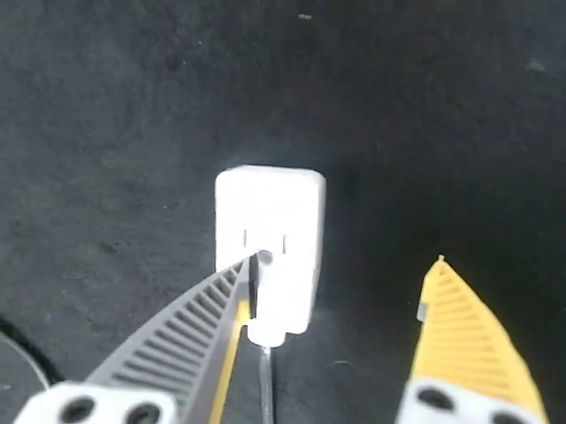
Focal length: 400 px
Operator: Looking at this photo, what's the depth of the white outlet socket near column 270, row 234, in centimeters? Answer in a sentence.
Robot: The white outlet socket near column 270, row 234 has a depth from the camera of 12.0 centimeters.
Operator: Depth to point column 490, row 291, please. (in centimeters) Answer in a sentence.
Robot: The camera is separated from point column 490, row 291 by 12.8 centimeters.
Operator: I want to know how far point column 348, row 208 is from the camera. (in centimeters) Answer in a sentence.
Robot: From the viewpoint of this photo, point column 348, row 208 is 12.5 centimeters away.
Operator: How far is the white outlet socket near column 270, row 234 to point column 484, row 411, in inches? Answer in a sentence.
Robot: A straight line from the white outlet socket near column 270, row 234 to point column 484, row 411 would be 2.7 inches long.
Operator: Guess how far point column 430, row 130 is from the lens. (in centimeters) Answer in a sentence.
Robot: Point column 430, row 130 lies at roughly 11.7 centimeters from the camera.
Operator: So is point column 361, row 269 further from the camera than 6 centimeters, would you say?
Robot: yes
